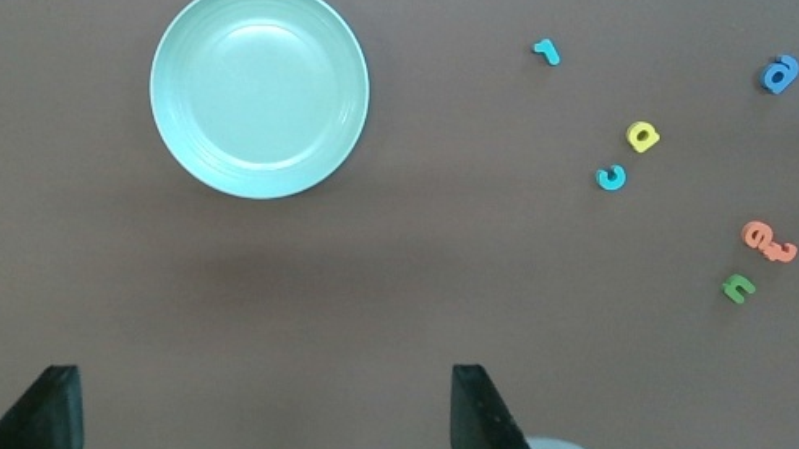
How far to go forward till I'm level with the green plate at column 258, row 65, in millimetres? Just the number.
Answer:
429
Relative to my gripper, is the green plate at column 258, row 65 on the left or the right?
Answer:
left
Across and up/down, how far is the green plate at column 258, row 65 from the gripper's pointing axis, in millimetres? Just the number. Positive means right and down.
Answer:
-37, -95
